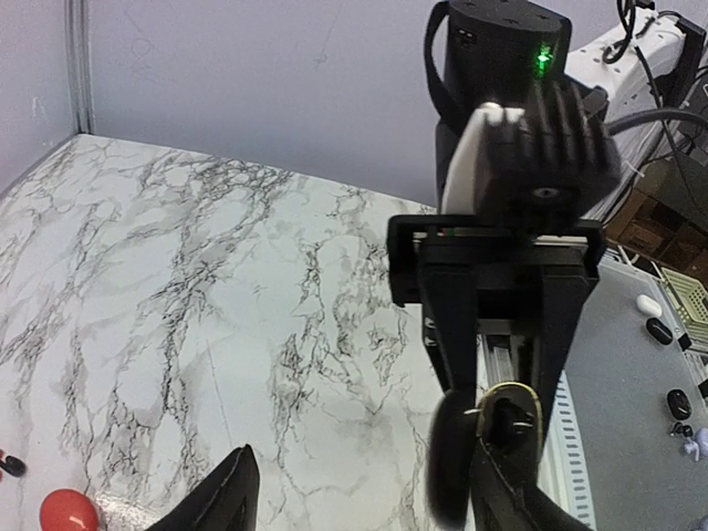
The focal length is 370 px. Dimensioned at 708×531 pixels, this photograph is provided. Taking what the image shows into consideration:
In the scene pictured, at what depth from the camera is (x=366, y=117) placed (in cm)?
55.9

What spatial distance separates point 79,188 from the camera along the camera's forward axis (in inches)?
16.73

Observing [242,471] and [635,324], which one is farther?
[635,324]

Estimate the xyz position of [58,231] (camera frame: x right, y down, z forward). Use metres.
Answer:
(-0.382, -0.052, 0.363)

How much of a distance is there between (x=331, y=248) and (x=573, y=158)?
0.403 meters

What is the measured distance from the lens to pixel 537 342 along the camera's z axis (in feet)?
0.440

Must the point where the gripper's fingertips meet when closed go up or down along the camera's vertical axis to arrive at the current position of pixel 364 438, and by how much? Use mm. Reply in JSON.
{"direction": "down", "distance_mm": 92}

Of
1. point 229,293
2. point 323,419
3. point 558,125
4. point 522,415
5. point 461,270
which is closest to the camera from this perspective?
point 558,125

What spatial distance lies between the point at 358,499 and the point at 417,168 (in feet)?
1.681

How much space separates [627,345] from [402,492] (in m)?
0.457

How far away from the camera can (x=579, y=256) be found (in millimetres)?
138

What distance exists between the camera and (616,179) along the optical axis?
7.3 centimetres

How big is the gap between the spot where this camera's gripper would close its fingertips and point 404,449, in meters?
0.241

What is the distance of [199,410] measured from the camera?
284 mm

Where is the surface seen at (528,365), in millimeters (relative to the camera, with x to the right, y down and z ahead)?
(72, 40, 146)

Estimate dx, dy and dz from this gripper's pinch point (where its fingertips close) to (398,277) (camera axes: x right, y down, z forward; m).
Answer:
(0.016, -0.051, 0.078)

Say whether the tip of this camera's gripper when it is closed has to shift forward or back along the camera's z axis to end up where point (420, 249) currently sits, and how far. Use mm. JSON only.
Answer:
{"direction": "forward", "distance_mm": 60}

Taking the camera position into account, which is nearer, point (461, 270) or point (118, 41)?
point (461, 270)

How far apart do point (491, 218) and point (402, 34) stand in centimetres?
48.4

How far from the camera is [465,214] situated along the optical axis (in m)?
0.154

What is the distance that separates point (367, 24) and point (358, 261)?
13.55 inches

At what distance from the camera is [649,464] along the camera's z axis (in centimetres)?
34.3

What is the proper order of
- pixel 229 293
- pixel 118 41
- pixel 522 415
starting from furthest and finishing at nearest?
pixel 118 41, pixel 229 293, pixel 522 415

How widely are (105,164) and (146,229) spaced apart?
19.2cm

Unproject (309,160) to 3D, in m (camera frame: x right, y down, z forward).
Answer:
(-0.088, -0.191, 0.616)

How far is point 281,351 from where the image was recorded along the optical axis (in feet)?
1.141

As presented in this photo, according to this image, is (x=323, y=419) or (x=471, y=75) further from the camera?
(x=323, y=419)
